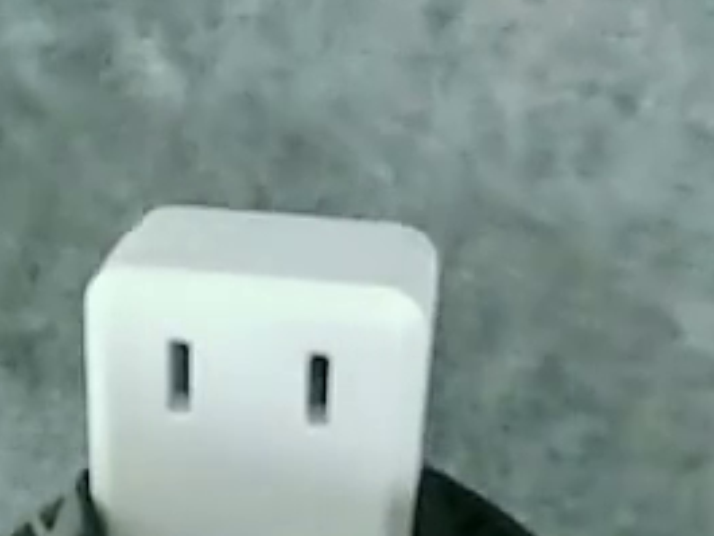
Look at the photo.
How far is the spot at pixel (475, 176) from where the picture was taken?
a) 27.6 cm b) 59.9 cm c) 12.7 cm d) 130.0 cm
c
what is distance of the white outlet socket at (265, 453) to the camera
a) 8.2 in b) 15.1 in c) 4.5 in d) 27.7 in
c
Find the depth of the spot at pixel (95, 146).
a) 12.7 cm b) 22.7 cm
a
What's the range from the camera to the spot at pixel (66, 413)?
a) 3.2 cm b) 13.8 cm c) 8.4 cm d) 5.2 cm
b
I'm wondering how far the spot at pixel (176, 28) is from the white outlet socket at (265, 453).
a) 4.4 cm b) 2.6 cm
a
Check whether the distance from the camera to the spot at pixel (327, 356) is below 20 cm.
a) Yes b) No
a
